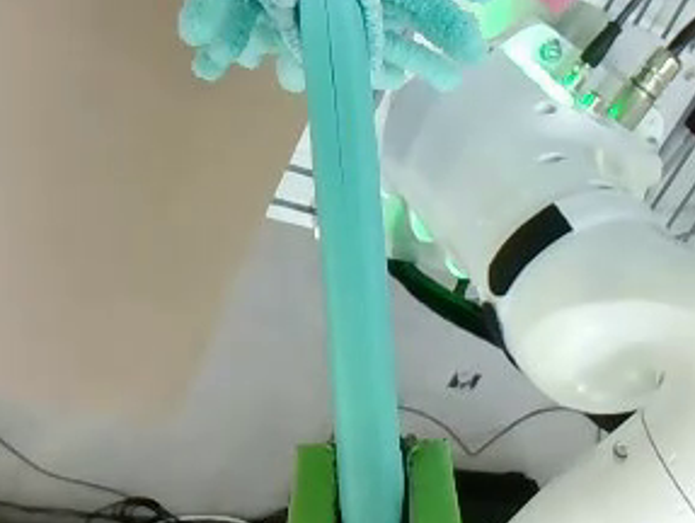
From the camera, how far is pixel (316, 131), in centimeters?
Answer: 13.1 centimeters
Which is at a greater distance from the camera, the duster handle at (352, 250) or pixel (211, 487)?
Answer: pixel (211, 487)
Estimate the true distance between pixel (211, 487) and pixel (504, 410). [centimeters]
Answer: 67.8 centimeters
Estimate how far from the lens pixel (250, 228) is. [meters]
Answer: 0.473 meters
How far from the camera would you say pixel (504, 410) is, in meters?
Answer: 1.943 meters
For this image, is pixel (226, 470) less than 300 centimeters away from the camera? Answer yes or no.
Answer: yes
